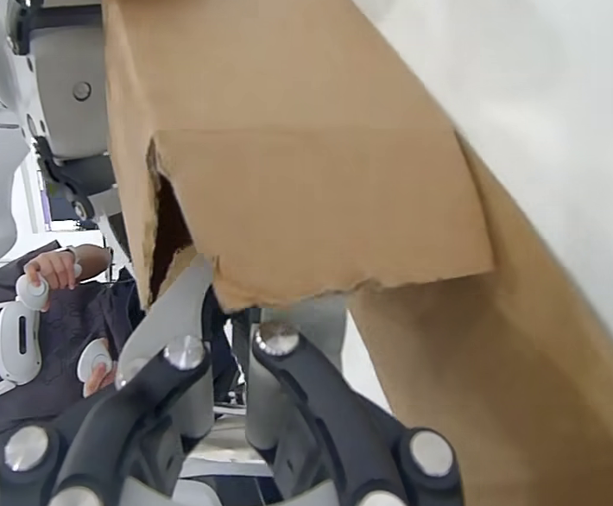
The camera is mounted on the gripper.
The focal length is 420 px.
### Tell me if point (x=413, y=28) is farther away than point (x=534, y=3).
yes

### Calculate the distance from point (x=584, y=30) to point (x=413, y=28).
about 47 millimeters

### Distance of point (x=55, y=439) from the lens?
about 65 millimeters

